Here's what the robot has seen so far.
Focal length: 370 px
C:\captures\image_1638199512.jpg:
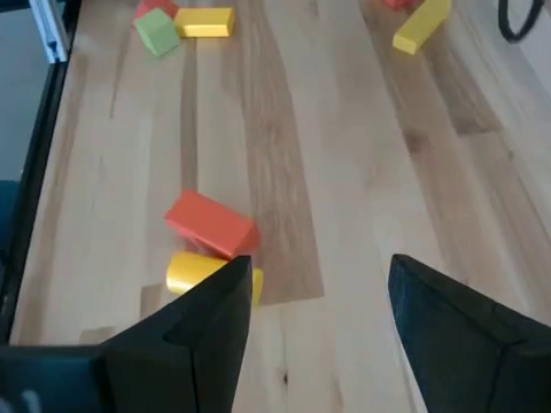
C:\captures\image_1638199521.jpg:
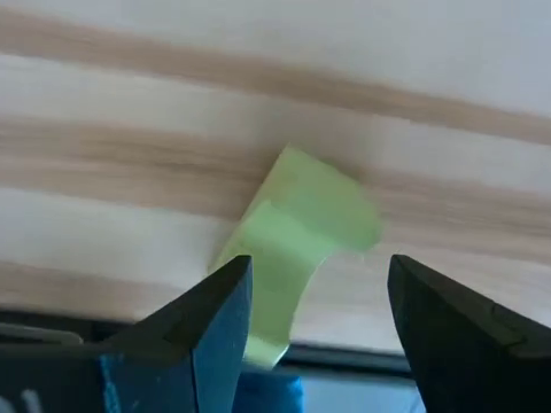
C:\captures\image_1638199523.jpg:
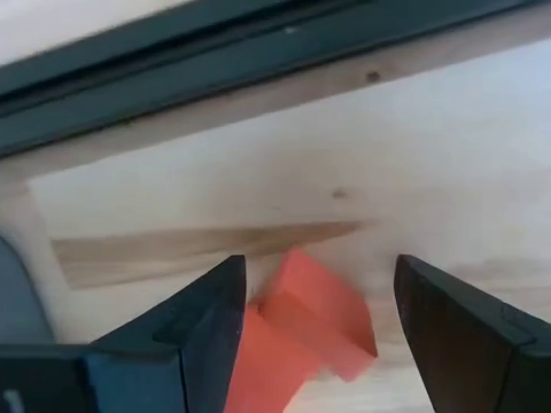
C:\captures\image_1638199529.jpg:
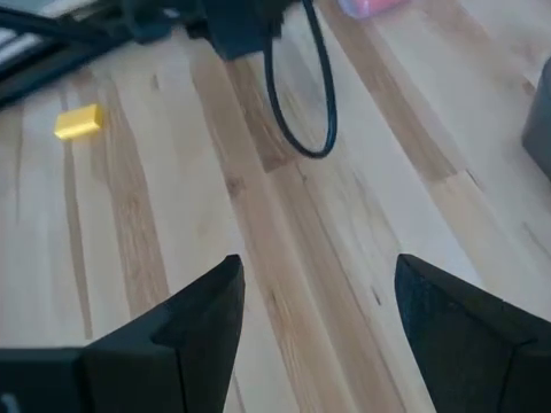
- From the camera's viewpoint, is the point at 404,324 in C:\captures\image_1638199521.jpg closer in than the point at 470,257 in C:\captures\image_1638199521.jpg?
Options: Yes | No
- Yes
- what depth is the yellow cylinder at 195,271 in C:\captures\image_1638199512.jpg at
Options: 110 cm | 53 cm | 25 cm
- 25 cm
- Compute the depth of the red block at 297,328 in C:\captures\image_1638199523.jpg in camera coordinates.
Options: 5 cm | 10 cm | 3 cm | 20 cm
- 10 cm
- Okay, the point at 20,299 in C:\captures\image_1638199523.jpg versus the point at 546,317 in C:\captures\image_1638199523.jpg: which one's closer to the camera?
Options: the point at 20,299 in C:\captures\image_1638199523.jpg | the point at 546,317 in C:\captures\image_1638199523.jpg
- the point at 546,317 in C:\captures\image_1638199523.jpg
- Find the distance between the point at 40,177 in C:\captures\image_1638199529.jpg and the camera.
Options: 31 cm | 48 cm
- 48 cm
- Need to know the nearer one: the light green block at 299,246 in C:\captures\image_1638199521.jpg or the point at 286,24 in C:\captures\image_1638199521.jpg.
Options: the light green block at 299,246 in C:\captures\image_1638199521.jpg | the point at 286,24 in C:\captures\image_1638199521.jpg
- the point at 286,24 in C:\captures\image_1638199521.jpg
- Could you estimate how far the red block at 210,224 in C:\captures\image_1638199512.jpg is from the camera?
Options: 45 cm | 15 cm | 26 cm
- 26 cm
